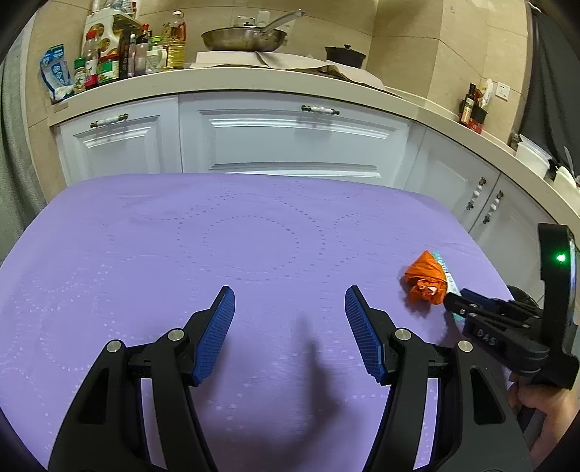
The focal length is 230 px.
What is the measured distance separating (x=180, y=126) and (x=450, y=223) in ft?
2.149

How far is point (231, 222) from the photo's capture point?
0.252m

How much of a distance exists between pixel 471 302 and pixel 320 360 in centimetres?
15.0

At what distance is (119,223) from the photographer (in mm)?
221

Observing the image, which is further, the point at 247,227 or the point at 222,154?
the point at 222,154

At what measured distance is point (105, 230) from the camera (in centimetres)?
20.8

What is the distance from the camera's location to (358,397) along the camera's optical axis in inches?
4.93

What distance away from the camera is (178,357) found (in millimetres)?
66

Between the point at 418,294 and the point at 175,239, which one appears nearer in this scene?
the point at 418,294

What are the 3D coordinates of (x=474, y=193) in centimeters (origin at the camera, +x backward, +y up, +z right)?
(-49.7, 12.8, 55.2)

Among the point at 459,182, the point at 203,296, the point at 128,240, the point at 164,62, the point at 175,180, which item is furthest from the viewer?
the point at 459,182

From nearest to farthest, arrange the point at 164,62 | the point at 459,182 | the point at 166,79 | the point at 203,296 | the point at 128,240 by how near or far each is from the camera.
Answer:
1. the point at 203,296
2. the point at 128,240
3. the point at 166,79
4. the point at 164,62
5. the point at 459,182

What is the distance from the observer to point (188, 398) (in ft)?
0.161

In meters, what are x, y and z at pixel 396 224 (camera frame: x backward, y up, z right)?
(-0.294, 0.016, 0.150)

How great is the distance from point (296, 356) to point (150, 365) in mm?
110

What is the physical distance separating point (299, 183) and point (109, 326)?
311 mm

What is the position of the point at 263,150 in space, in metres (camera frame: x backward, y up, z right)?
(-0.621, 0.249, -0.078)

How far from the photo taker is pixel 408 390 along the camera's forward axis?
1.94 inches

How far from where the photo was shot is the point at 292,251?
23.0 centimetres

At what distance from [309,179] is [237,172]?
0.356 metres

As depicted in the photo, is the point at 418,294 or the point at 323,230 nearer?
the point at 418,294

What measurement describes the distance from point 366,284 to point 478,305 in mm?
118

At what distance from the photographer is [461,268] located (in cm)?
23.9
